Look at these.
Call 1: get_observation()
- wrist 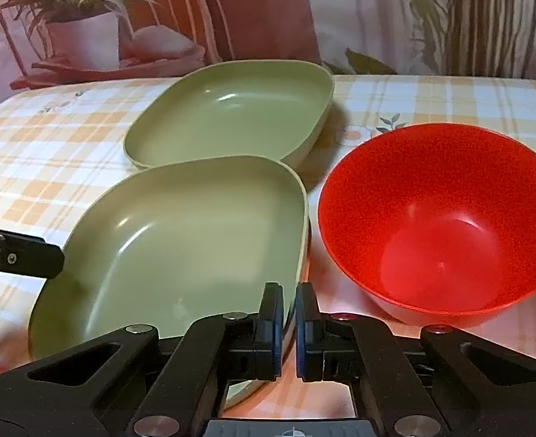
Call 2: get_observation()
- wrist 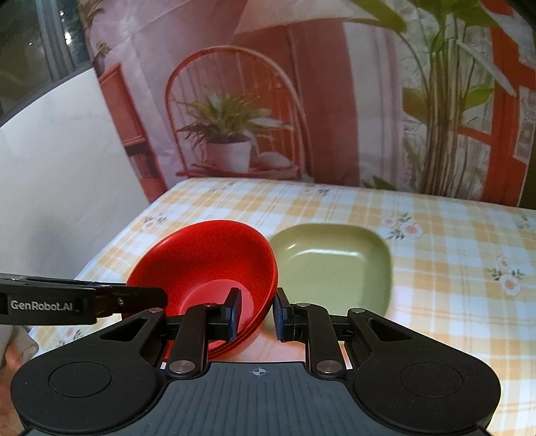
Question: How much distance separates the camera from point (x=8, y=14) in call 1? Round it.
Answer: 57cm

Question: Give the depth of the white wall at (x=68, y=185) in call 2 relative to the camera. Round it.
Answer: 80cm

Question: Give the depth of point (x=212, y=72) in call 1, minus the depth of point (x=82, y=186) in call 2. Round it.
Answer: -47cm

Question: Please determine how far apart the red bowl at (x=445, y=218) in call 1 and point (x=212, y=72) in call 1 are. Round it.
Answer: 25cm

